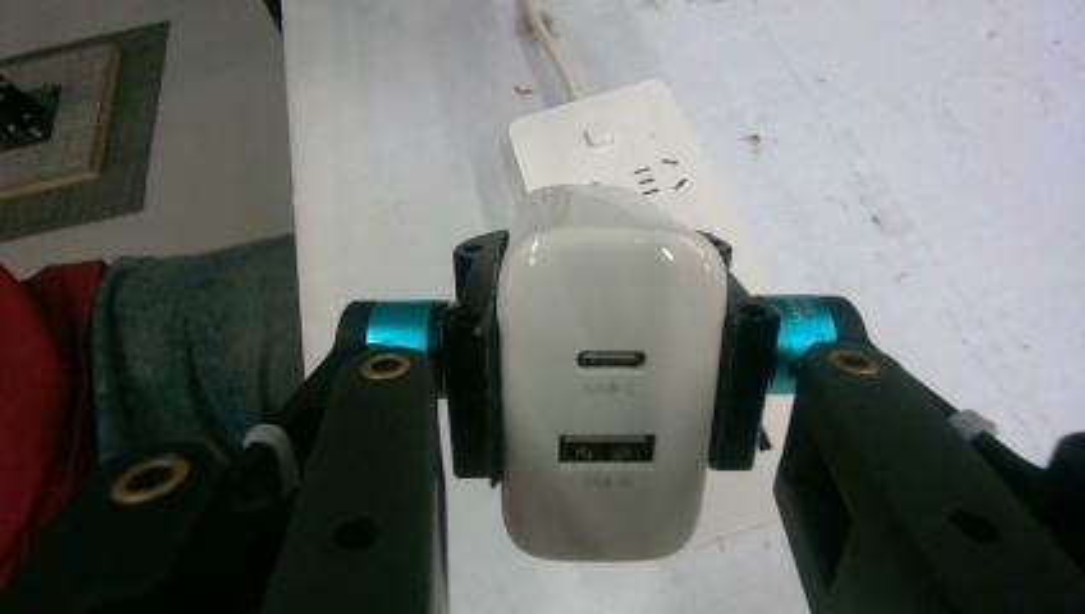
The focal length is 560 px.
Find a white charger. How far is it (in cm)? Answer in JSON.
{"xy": [612, 282], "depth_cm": 8.2}
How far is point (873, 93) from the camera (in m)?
0.305
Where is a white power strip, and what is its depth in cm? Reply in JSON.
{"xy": [612, 139], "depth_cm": 27.4}
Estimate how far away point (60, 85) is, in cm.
136.0
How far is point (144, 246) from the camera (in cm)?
114.9
